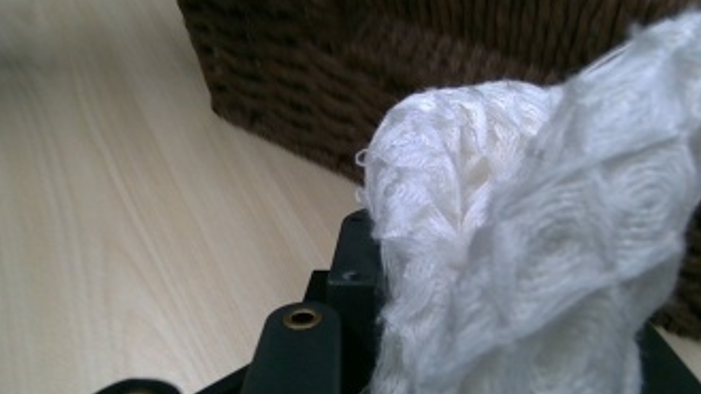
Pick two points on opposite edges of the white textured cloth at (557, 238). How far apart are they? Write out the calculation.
Real size: about 4.5 cm
Edges: (376, 238), (680, 238)
Size in the image = 680 - 376 = 304 px
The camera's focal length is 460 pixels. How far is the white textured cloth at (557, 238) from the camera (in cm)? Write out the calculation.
Distance from the camera = focal length * real size / size in the image = 460 * 4.5 / 304 = 6.8 cm
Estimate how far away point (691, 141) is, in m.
0.06
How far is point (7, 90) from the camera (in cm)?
26.6
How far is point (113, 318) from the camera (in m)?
0.18
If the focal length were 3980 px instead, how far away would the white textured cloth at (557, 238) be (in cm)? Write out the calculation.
Distance from the camera = focal length * real size / size in the image = 3980 * 4.5 / 304 = 58.9 cm
